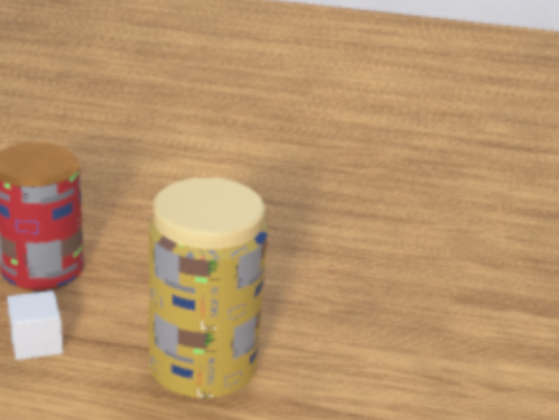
Input: From where the camera stands, is point <126, 240> or the block at <35, 326> closer?
Output: block at <35, 326>
Input: Is it the jar at <205, 285> or the can at <37, 215> that's closer to the camera?
Output: jar
Input: What's the camera depth reading for point <62, 215>? Use centimetres.
Output: 82.8
Input: the depth at point <117, 287>? Use centimetres.
Output: 87.2
Input: farther from camera: point <49, 82> or point <78, 279>?
Output: point <49, 82>
Input: How far does point <198, 339> lie from the point of view of this shot? Use centimetres.
Output: 71.8
Input: is point <173, 275> further away than 30cm from cam
Output: yes
